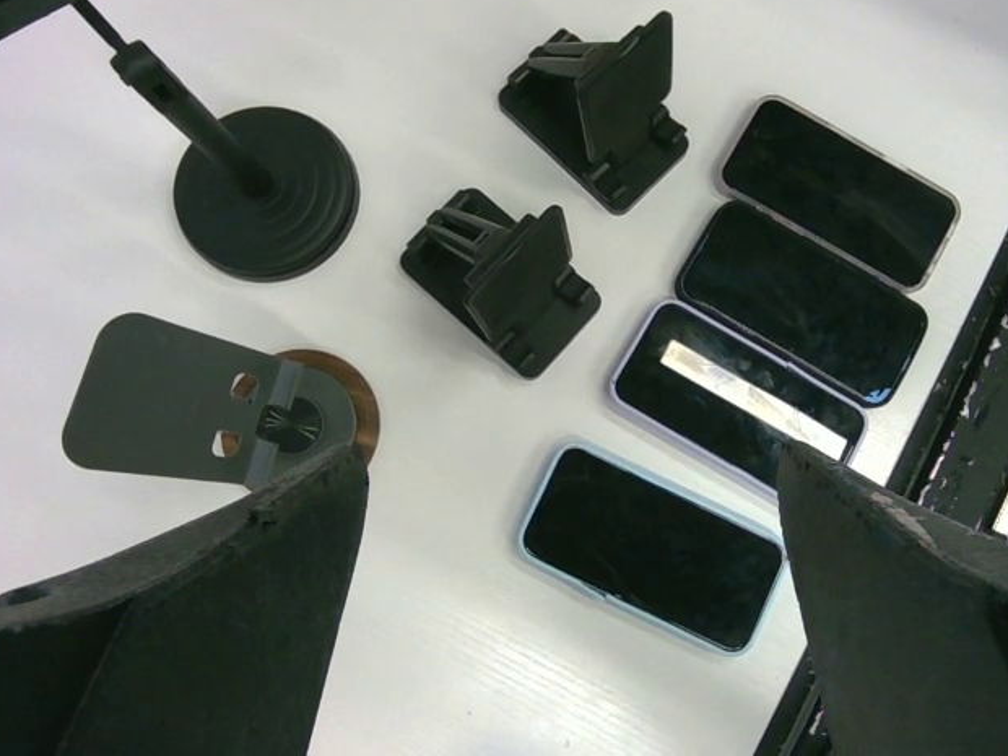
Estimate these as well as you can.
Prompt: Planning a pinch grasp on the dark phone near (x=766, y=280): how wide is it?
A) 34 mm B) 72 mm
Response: B

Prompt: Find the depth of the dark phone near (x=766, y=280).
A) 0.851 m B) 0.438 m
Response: B

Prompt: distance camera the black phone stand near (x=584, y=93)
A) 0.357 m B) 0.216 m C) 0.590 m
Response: A

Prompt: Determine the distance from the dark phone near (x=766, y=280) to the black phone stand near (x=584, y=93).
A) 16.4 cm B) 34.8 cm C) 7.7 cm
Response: A

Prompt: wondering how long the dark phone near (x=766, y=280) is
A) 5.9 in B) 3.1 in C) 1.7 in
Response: A

